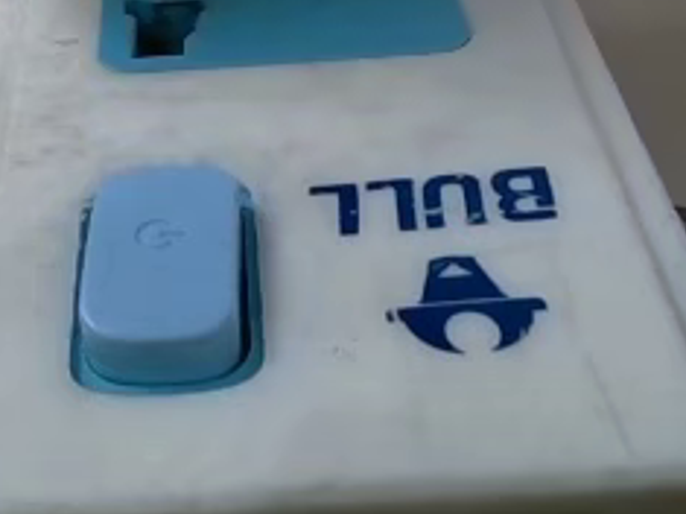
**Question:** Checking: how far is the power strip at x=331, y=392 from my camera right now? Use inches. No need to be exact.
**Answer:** 3 inches.

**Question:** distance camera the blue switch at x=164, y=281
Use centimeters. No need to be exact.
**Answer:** 7 centimeters.

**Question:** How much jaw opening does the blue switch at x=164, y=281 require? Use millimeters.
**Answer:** 10 millimeters.

